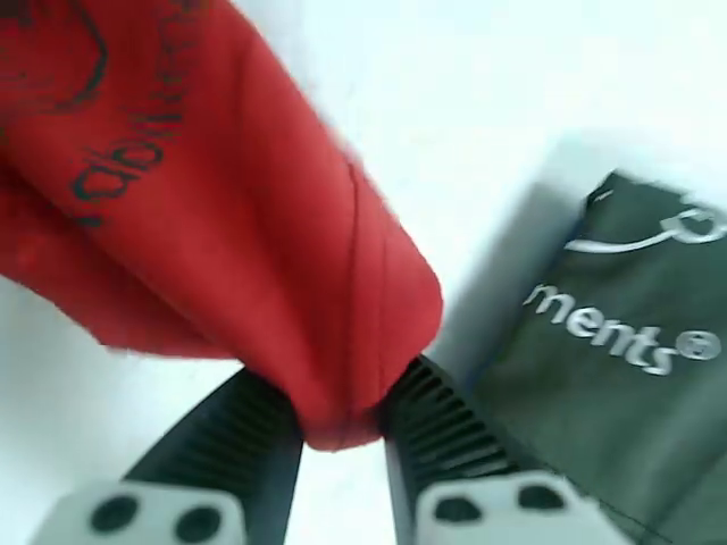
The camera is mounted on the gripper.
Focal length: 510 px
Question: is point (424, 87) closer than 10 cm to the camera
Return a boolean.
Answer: False

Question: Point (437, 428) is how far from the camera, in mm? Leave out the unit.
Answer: 98

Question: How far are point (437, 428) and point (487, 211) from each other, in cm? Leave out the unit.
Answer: 19.1

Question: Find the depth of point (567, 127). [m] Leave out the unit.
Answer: 0.270

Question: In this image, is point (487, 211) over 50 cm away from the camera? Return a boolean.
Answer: False

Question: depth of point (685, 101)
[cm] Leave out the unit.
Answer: 27.5

